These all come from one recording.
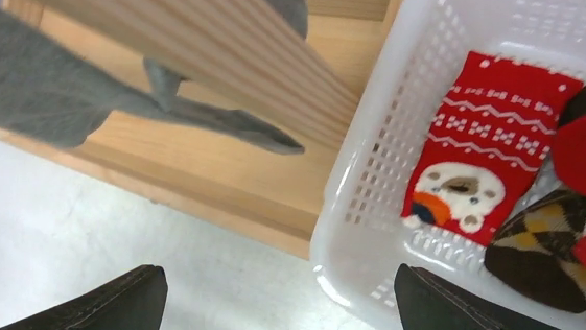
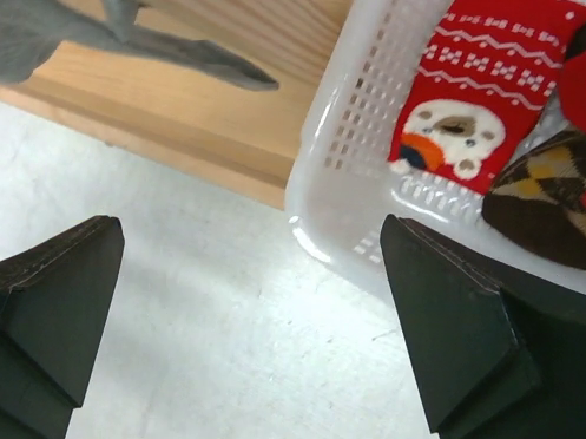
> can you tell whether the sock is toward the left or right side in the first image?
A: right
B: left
A: right
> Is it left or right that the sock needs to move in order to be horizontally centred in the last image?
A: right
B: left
B: left
